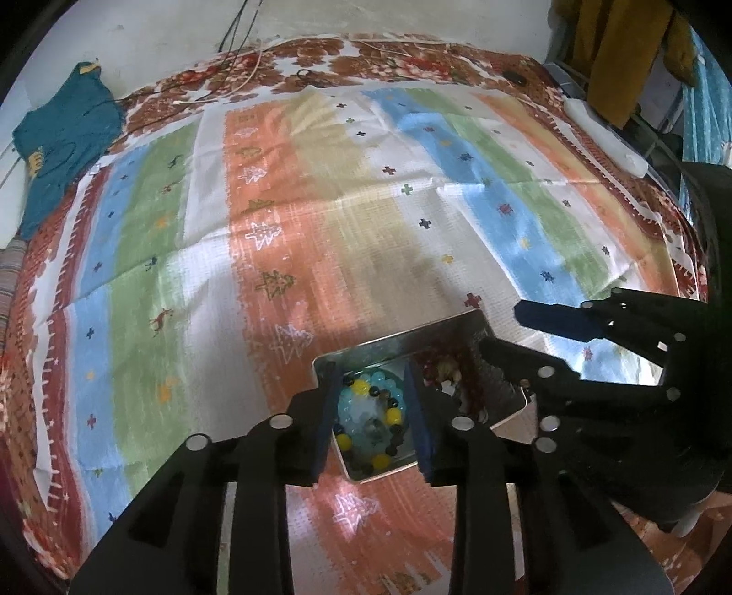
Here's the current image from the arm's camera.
range offset the spot at pixel (535, 114) behind the striped cloth seen at (320, 206) ... 12 in
point-to-point distance the small metal tin seen at (348, 355)–the striped cloth seen at (320, 206) ... 8 in
depth of the small metal tin seen at (348, 355) ... 8 in
nearest to cam (the spot at pixel (578, 247)|the spot at pixel (359, 293)) ... the spot at pixel (359, 293)
